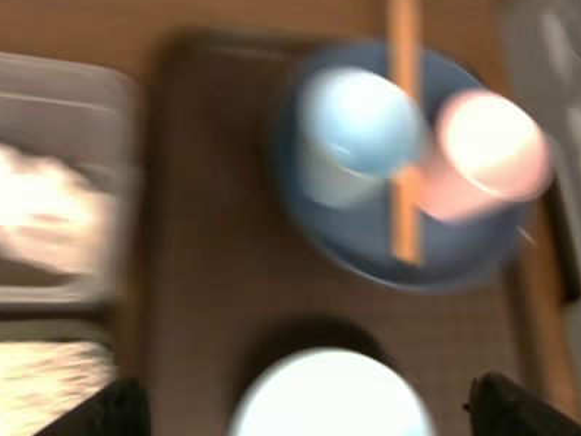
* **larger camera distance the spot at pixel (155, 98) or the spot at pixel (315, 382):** spot at pixel (155, 98)
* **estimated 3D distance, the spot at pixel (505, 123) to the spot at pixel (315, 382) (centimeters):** 22.5
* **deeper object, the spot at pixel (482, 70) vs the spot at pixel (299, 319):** spot at pixel (482, 70)
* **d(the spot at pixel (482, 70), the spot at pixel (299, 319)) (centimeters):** 30.5
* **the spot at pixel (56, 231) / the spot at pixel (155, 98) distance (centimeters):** 13.1
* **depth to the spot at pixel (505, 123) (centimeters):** 33.9
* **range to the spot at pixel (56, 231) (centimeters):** 30.7
